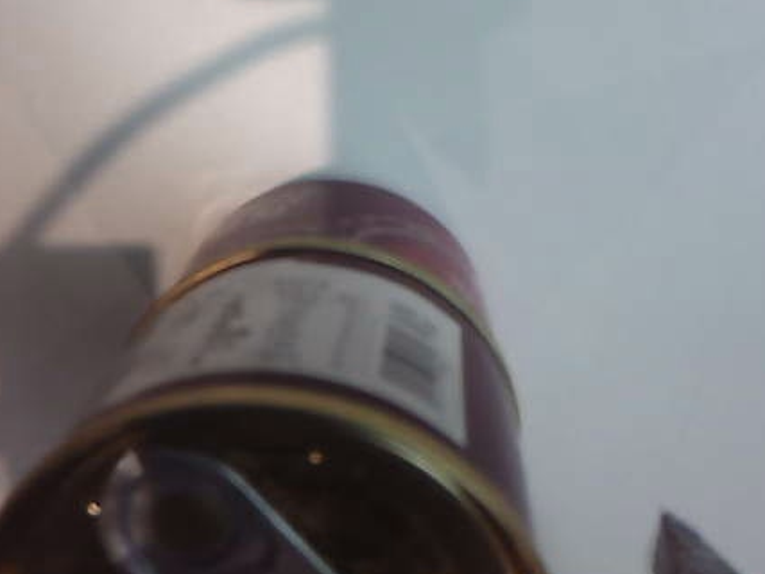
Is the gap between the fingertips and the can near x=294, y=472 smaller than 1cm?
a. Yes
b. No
b

